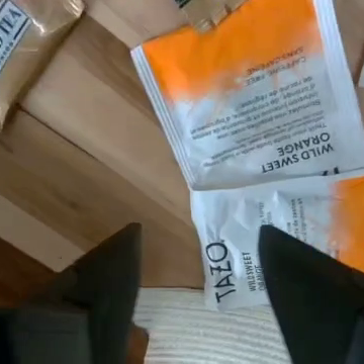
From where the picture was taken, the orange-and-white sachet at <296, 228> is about 0.136 m away.
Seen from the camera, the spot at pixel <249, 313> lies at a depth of 0.158 m.
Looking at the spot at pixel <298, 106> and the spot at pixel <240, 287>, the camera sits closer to the spot at pixel <298, 106>.
